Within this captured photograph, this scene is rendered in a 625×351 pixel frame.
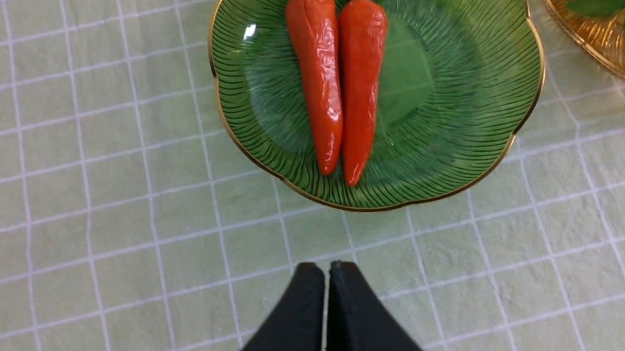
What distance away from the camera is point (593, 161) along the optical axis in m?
0.380

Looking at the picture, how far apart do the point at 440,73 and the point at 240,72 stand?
6.32 inches

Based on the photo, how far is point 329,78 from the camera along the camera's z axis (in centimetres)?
36.8

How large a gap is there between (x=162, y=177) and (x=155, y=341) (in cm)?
12.2

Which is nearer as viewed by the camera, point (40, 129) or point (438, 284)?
point (438, 284)

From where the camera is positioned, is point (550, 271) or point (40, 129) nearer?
point (550, 271)

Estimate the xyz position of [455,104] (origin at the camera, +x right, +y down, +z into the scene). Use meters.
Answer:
(0.113, -0.057, 0.391)

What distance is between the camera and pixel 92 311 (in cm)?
36.3

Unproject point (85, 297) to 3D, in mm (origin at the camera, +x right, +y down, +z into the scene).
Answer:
(-167, 90, 365)

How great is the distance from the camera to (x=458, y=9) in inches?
15.91

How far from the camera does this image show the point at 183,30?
417 mm

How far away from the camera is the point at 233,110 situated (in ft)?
1.204

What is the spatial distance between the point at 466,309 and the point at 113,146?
298 mm

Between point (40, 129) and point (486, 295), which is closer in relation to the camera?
point (486, 295)

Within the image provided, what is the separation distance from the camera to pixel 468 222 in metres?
0.372

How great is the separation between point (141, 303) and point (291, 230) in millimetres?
122

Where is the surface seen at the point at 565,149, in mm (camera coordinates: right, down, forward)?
(196, -20, 382)

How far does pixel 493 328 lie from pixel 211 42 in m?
0.294

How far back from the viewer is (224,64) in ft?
1.229

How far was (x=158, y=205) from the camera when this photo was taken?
1.250ft

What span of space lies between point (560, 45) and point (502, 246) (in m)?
0.173
